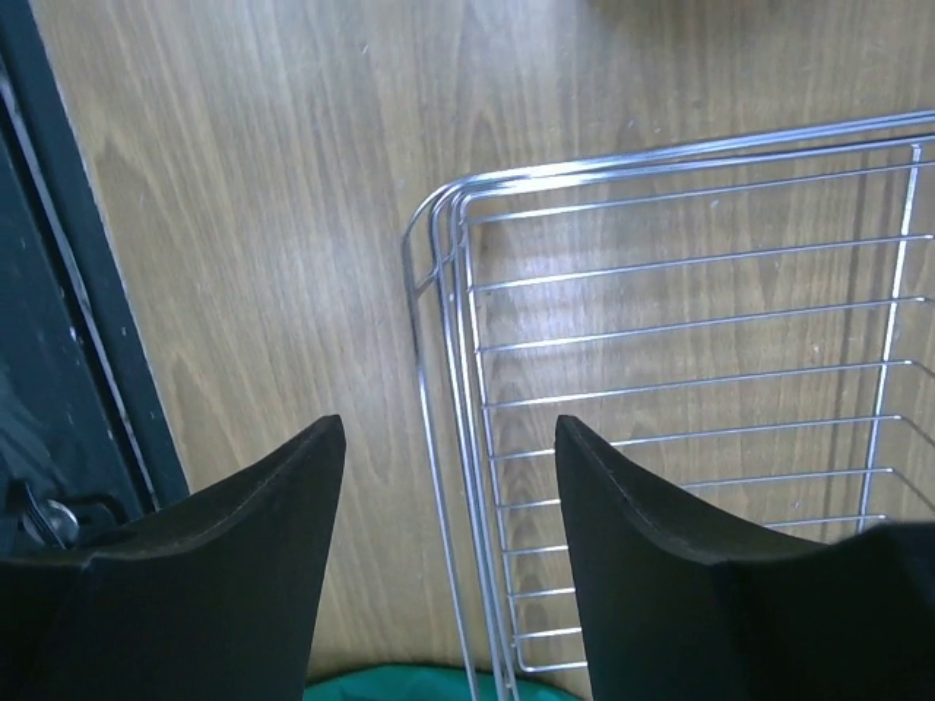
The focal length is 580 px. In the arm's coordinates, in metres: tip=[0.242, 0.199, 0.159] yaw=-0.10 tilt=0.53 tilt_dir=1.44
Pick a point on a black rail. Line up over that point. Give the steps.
Black rail: pixel (72, 294)
Where the gripper would land: (452, 295)
Gap right in the picture ≈ -0.192 m
Gap up in the picture ≈ 0.002 m
Picture right, in the arm's axes = (cos(yaw), sin(yaw)) = (cos(-0.10), sin(-0.10)) = (0.995, -0.100)
Picture up, in the arm's axes = (-sin(yaw), cos(yaw)) = (0.100, 0.995)
Move = gap right * picture right + gap up * picture up = -0.192 * (0.995, -0.100) + 0.002 * (0.100, 0.995) = (-0.191, 0.021) m
Target = tip + move = (0.242, 0.199) + (-0.191, 0.021) = (0.051, 0.220) m
Length of the move = sqrt((-0.191)^2 + 0.021^2) = 0.192 m
Lined up already (within 0.02 m)? 0.192 >= 0.02, so no
